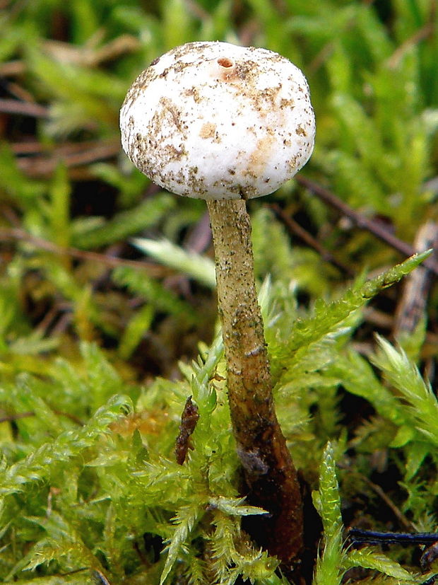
**Question:** Figure out the length of the mushroom at column 229, row 165. Give it in centimetres. A rough figure will do. Just the number.
**Answer:** 3

**Question:** How far does the brown debris at column 186, row 430 lie from the point of view of this shot, in centimetres? A rough figure will do. Just the number.
**Answer:** 6

